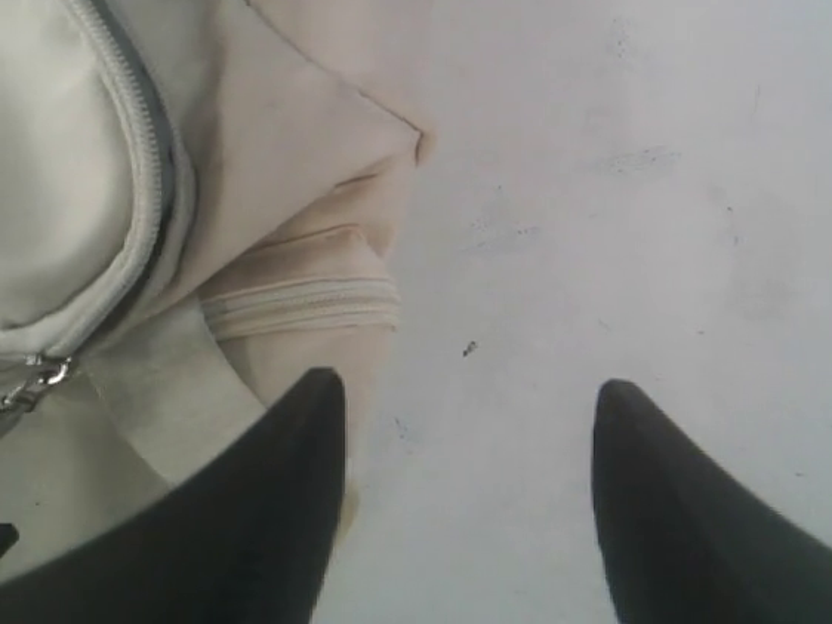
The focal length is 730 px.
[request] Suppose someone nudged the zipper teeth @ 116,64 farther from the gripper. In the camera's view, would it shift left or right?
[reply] left
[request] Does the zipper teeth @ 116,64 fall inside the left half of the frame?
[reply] yes
